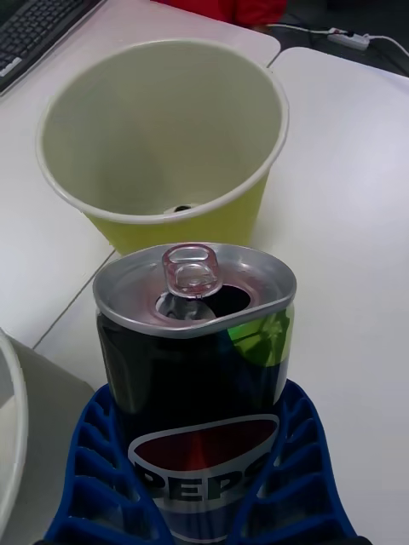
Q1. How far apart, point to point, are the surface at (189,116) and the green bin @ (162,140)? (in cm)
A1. 4.6cm

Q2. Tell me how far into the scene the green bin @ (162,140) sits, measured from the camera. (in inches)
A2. 15.4in from the camera.

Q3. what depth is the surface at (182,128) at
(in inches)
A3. It's roughly 14.8in from the lens.

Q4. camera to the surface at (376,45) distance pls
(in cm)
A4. It's about 176.9cm away.

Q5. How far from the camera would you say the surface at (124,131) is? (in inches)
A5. I'd say 14.2in.

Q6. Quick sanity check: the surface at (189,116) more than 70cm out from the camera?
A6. no

